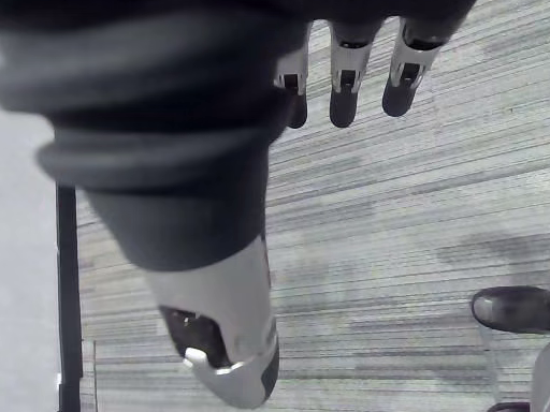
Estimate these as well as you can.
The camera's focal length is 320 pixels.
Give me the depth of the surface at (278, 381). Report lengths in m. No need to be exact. 0.65
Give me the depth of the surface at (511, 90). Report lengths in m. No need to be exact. 0.54
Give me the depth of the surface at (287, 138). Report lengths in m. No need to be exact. 0.71
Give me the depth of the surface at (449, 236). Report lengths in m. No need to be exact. 0.55
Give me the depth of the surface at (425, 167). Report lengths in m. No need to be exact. 0.58
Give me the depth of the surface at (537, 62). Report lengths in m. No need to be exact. 0.53
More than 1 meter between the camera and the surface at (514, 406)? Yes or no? no
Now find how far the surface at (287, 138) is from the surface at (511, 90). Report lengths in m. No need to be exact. 0.43
